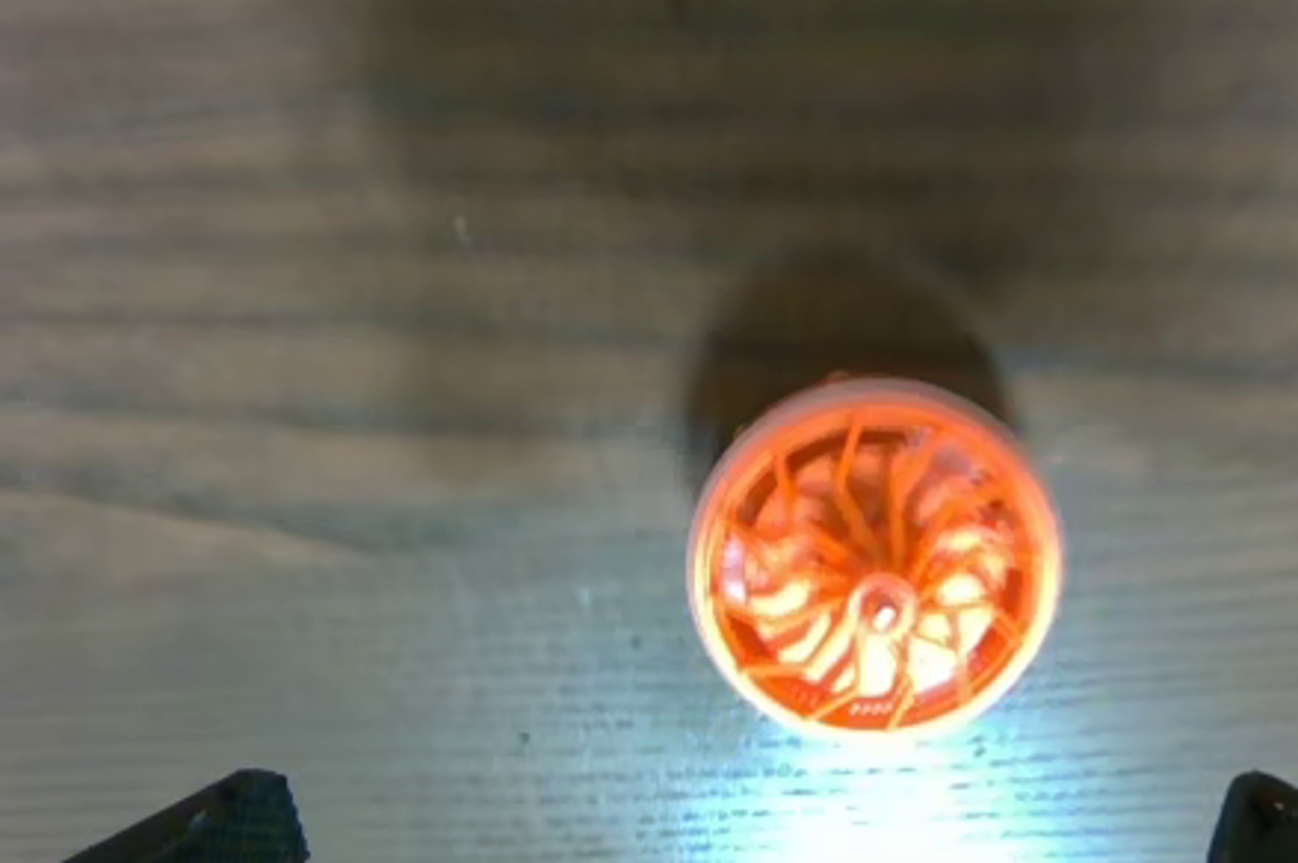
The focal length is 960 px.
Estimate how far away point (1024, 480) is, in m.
0.127
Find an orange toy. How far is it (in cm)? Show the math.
Pixel: (879, 563)
Edges: (690, 557), (1059, 557)
Span in the image = 1059 - 690 = 369 px
Actual span: about 5.0 cm
Depth = focal length * actual span / span in the image = 960 * 5.0 / 369 = 13.0 cm
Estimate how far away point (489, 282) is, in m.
0.148
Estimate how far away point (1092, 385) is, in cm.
14.8
